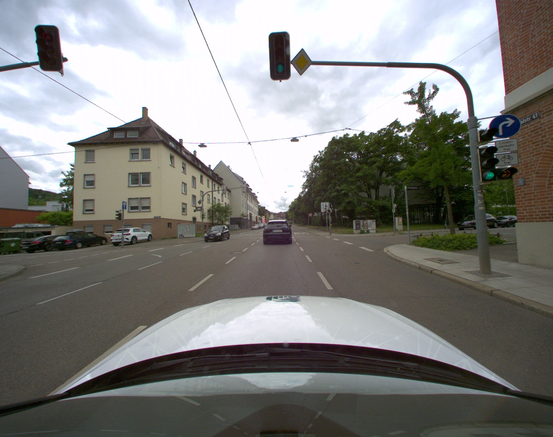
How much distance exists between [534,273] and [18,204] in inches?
2253

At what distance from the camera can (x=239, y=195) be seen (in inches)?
2156

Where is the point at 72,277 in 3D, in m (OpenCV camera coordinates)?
(-6.77, 1.93, 6.72)

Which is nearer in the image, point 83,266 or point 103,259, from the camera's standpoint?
point 83,266

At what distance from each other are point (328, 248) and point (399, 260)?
152 inches

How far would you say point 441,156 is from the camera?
1026cm

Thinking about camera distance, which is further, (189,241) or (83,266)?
(189,241)

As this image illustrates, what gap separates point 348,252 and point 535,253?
531cm

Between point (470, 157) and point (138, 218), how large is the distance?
90.6ft

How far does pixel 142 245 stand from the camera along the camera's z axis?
1771cm

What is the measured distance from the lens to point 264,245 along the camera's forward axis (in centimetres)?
1353

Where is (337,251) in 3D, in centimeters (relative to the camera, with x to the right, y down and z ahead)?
(266, 159, 967)

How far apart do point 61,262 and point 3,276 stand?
11.5 feet

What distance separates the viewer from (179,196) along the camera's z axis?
91.0ft

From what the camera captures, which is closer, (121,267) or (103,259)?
(121,267)

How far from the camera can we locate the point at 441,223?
112ft

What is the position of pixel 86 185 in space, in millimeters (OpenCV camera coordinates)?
(-22357, -3638, 23806)

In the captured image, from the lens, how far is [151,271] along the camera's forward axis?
6.83 meters

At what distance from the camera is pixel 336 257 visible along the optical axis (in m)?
8.35

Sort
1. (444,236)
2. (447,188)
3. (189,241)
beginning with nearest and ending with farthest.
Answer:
1. (444,236)
2. (447,188)
3. (189,241)

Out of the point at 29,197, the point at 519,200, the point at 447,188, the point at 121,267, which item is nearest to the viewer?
the point at 519,200

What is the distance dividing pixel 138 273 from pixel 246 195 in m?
58.1

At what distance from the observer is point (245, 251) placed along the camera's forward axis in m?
10.6
